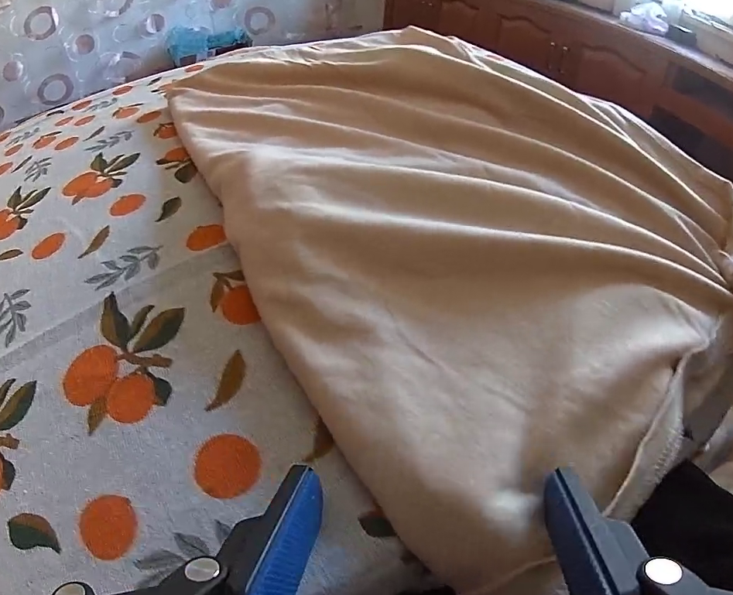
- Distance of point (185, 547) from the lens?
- I'd say 4.4 in.
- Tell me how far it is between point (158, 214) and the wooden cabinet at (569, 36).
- About 60.2 in, straight-line.
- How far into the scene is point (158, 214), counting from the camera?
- Its depth is about 9.0 in.
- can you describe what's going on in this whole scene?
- a big piece of beige fabric is spread out in folds over a pale cover printed with orange fruit and leaves. two gripper fingers reach in from the bottom edge, one of them showing a bright blue side. behind it all there's a wall with a circle pattern and some brown wooden cabinets.
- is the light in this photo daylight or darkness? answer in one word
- daylight
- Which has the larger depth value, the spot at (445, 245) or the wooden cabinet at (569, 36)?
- The wooden cabinet, it's more distant.
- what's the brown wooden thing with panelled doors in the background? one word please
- cabinet
